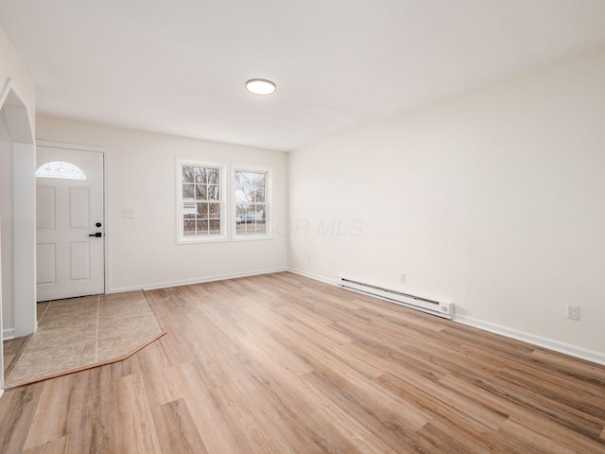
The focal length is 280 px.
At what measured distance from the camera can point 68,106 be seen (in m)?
3.52

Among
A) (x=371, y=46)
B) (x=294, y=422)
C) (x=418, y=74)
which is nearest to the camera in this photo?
(x=294, y=422)

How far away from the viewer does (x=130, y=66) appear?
8.48 feet

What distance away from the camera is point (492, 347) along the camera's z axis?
2590mm

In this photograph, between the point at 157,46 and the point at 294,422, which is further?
the point at 157,46

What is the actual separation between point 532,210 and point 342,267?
9.01ft

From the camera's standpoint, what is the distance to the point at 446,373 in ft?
7.14

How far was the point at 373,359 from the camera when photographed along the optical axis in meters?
2.37

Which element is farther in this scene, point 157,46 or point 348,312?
point 348,312

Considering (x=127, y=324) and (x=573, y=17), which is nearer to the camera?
(x=573, y=17)

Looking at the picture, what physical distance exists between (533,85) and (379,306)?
289 centimetres

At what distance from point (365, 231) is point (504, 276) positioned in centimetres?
191

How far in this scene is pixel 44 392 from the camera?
1.93 meters

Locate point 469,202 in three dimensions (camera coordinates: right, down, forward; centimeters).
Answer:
(186, -27, 311)

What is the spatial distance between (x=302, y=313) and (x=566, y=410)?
2412mm

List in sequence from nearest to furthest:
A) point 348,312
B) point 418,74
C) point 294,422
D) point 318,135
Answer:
point 294,422
point 418,74
point 348,312
point 318,135

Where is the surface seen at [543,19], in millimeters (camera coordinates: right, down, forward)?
(1691, -1458, 1964)

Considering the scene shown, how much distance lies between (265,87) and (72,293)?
4006 millimetres

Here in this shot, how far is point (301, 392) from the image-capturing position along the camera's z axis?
6.36 ft

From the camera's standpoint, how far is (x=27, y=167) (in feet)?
8.97

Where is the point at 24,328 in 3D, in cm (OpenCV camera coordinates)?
(-280, 102, 281)

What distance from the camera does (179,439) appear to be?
152 centimetres

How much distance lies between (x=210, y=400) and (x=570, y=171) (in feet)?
11.3
